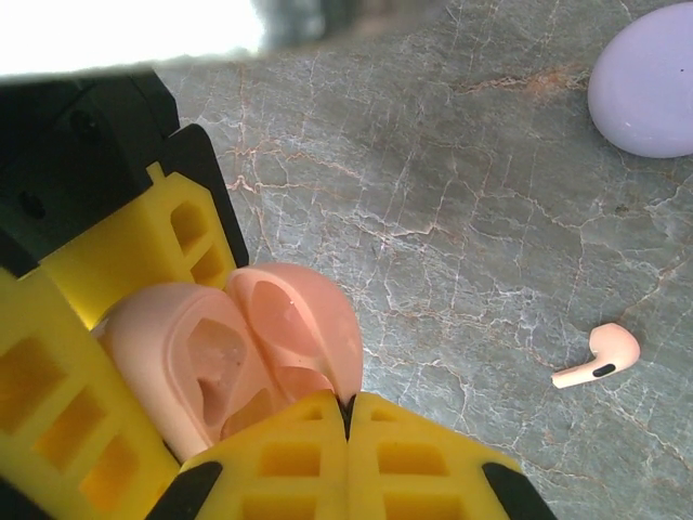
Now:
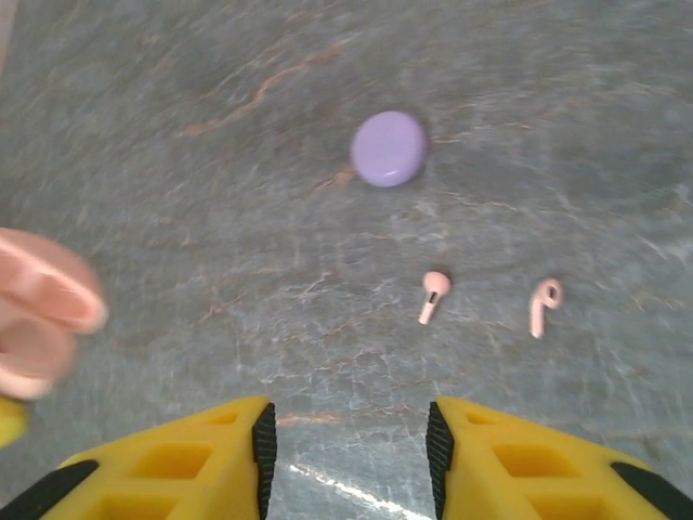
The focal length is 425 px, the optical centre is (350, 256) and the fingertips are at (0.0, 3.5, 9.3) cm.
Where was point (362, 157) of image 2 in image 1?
[608, 81]
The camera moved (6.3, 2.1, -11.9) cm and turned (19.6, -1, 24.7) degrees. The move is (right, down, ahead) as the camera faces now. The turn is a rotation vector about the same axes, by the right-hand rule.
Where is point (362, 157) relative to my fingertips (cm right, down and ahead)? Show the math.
In image 1: (608, 81)
Lens distortion: small
With the camera's turn undone = (608, 81) rotated by (-19.6, 1, -24.7) degrees = (531, 149)
Shift in x = 531 - 362 = 169 px
Pixels from centre = 531 - 350 = 181 px
Depth = (focal length · move right - pixels from centre · move ahead) / shift = (425 · 6.3 - 181 · (-11.9)) / 169 = (2677.5 - (-2153.9)) / 169 = 4831.4 / 169 = 28.6 cm
Right of the camera = (x - centre x) · depth / focal length = (362 - 350) · 28.6 / 425 = 0.8 cm
Down from the camera = (y - centre y) · depth / focal length = (157 - 256) · 28.6 / 425 = -6.7 cm
From the fingertips = (right, down, depth) - fingertips = (0.8, -6.7, 28.6) - (0.0, 3.5, 9.3) = (0.8, -10.2, 19.3) cm
Would closing now pinch that exact spot? no
